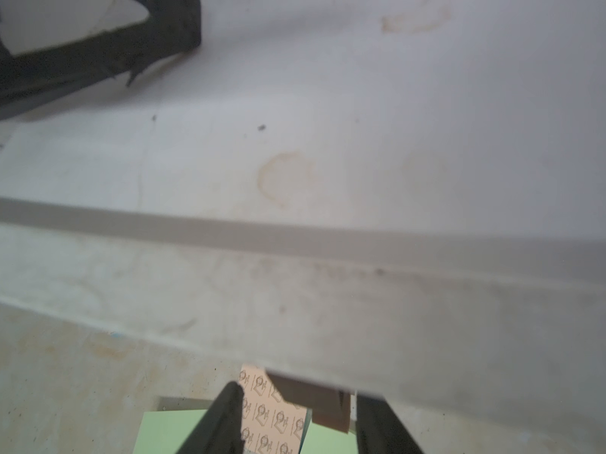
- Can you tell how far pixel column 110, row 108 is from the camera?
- 3.3 inches
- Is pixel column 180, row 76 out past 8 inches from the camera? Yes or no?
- No
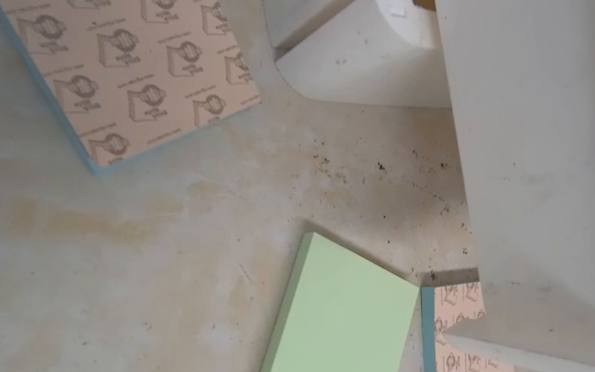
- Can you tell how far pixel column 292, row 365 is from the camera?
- 8.5 inches
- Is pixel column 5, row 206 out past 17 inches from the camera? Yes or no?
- No
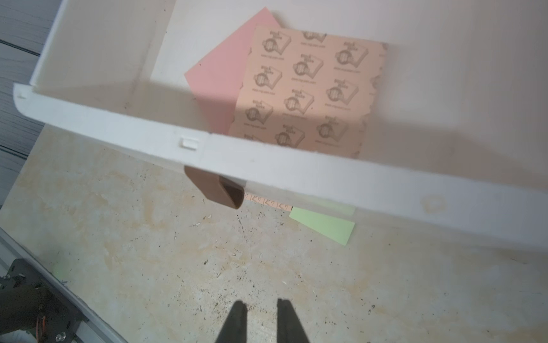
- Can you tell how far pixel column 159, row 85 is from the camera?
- 6.2 inches
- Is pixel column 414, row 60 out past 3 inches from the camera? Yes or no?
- Yes
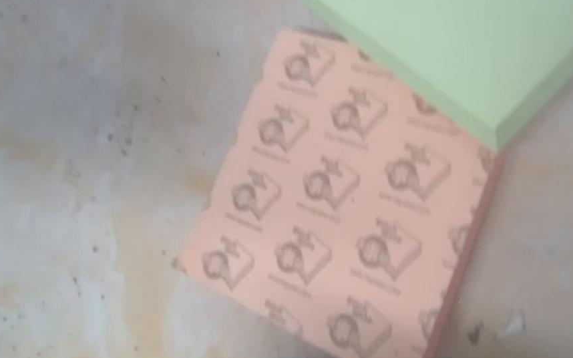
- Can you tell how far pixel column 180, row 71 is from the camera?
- 7.0 inches
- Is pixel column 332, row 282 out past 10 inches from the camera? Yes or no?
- No
